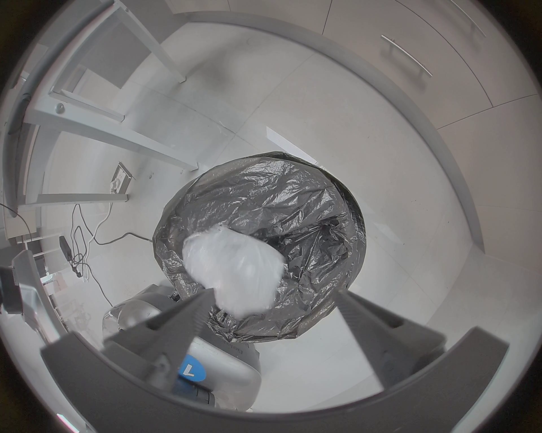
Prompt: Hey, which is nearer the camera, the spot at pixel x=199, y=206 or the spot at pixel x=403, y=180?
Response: The spot at pixel x=199, y=206

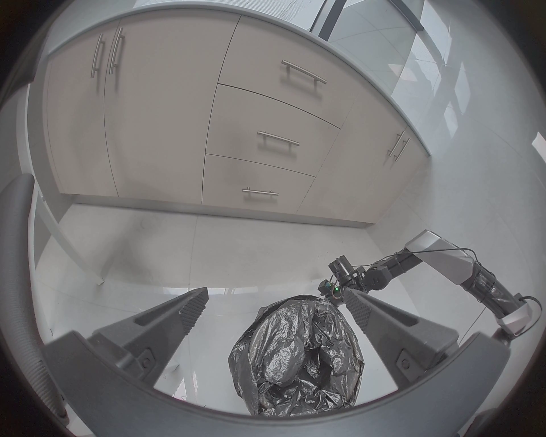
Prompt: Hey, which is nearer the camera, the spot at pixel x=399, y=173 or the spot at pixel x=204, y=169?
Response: The spot at pixel x=204, y=169

